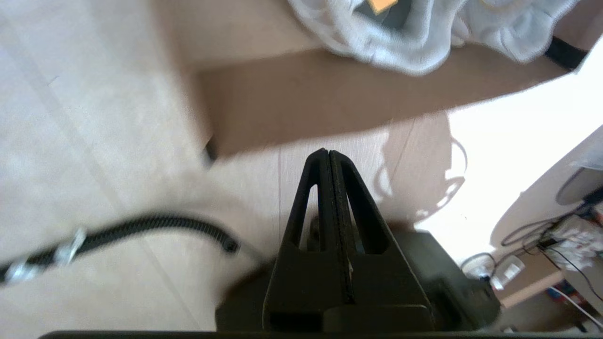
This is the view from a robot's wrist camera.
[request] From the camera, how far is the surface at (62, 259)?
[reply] 38.0 cm
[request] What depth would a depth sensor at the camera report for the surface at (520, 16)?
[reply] 22.6 cm
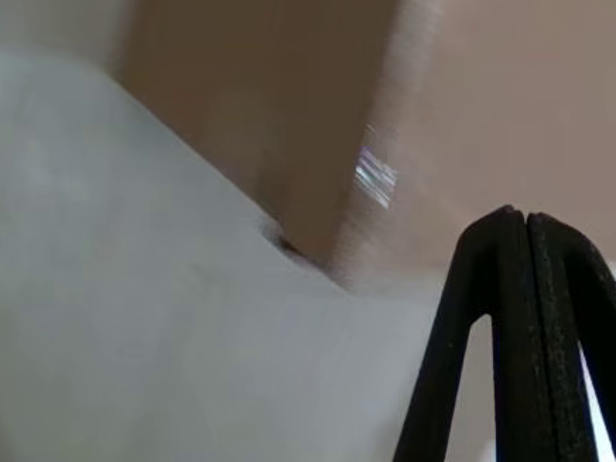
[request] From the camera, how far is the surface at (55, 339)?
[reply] 45.6 cm
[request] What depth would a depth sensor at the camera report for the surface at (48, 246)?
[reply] 43.1 cm
